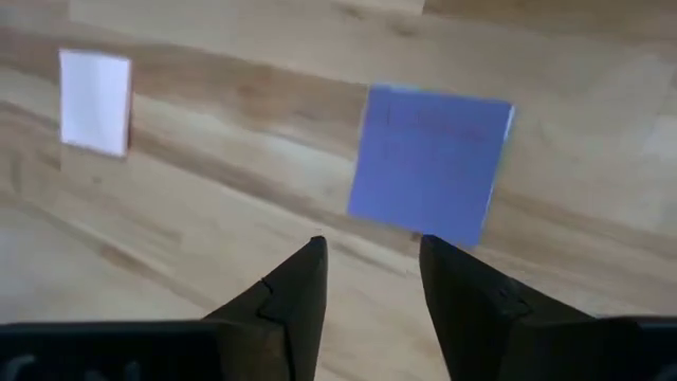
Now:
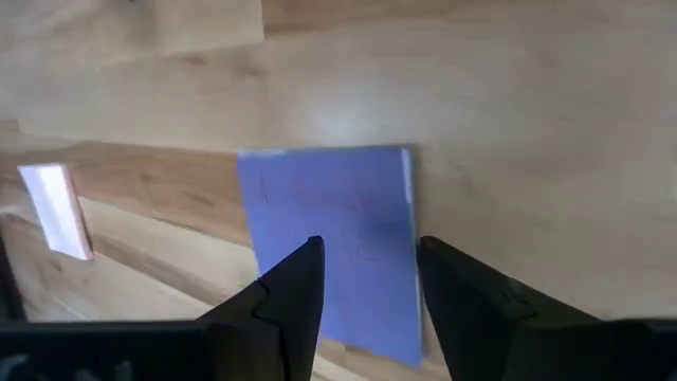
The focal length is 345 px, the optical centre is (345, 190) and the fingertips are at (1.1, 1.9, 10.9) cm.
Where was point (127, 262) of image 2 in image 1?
[178, 164]
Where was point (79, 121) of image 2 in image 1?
[176, 25]
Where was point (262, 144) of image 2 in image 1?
[396, 83]
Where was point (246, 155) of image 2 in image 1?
[379, 89]
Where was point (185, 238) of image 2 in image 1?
[274, 146]
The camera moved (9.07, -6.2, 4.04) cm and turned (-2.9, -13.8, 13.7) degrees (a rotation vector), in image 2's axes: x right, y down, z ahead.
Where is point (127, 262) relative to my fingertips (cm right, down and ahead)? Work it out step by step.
Match in image 1: (178, 164)
Lens distortion: small
Corrected for the turn = (178, 164) rotated by (2.9, 13.8, -13.7) degrees = (267, 177)
Parallax in x = 267 − 127 = 140 px
Pixels from centre = 267 − 345 = -78 px
Depth = (focal length × move right − pixels from centre × move ahead) ÷ parallax = (345 × 9.07 − (-78) × 4.04) ÷ 140 = (3129.15 − (-315.12)) ÷ 140 = 3444.27 ÷ 140 = 24.6 cm
Right of the camera ≈ -15.7 cm
Down from the camera ≈ 5.2 cm
From the fingertips = (right, down, depth) − fingertips = (-15.7, 5.2, 24.6) − (1.1, 1.9, 10.9) = (-16.8, 3.3, 13.7) cm
Between the fingers? no
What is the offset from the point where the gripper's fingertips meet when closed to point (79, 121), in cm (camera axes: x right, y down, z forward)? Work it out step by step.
Match in image 1: (176, 25)
Lens distortion: small
Corrected for the turn = (176, 25) rotated by (2.9, 13.8, -13.7) degrees = (234, 52)
Parallax in x = 234 − 79 = 155 px
Pixels from centre = 234 − 345 = -111 px
Depth = (focal length × move right − pixels from centre × move ahead) ÷ parallax = (345 × 9.07 − (-111) × 4.04) ÷ 155 = (3129.15 − (-448.44)) ÷ 155 = 3577.59 ÷ 155 = 23.1 cm
Right of the camera ≈ -18.1 cm
Down from the camera ≈ -4.7 cm
From the fingertips = (right, down, depth) − fingertips = (-18.1, -4.7, 23.1) − (1.1, 1.9, 10.9) = (-19.2, -6.6, 12.2) cm
Between the fingers? no
